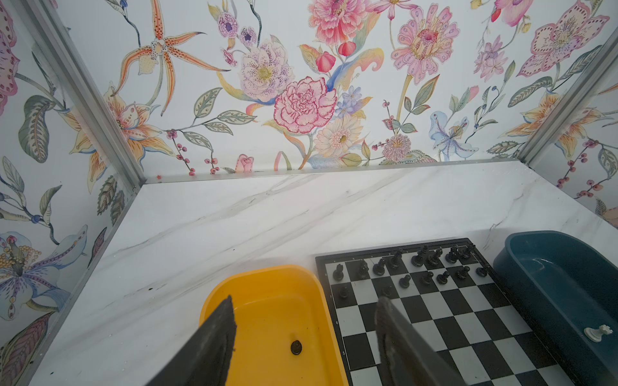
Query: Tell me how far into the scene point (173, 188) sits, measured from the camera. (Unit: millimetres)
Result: roughly 536 mm
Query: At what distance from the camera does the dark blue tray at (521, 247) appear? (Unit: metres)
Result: roughly 0.414 m
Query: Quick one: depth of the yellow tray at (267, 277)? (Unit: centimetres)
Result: roughly 33.0 cm
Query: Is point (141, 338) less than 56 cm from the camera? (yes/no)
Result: yes
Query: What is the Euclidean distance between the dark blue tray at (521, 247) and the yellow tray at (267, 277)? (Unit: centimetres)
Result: roughly 47.9 cm
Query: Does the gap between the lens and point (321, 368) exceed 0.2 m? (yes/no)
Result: yes
